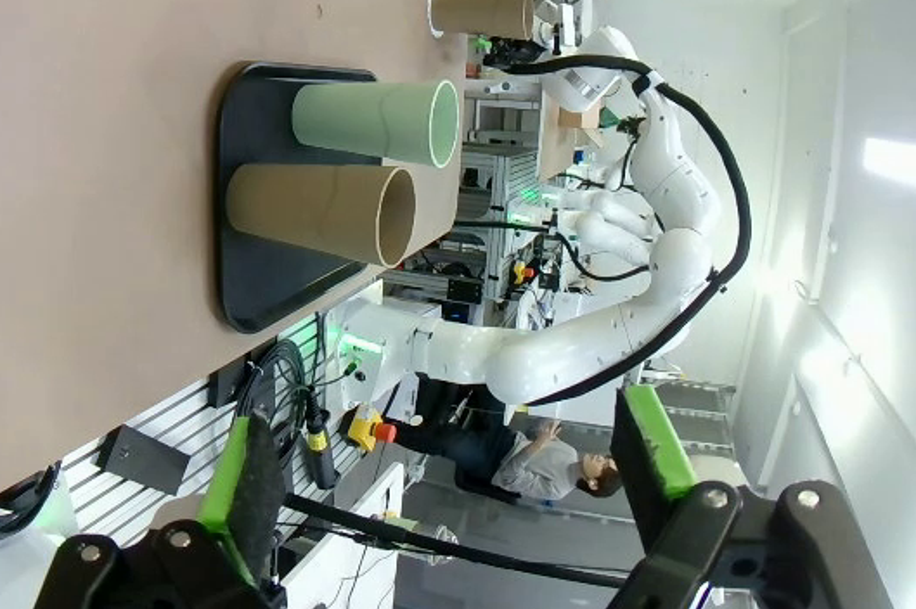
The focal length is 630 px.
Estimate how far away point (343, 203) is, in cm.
50.2
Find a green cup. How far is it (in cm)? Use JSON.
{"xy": [406, 121], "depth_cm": 58.1}
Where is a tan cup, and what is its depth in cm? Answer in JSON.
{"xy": [343, 211], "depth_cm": 50.1}
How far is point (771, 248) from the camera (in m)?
4.493
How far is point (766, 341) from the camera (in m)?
4.415
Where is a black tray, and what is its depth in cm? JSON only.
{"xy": [267, 281], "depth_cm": 64.2}
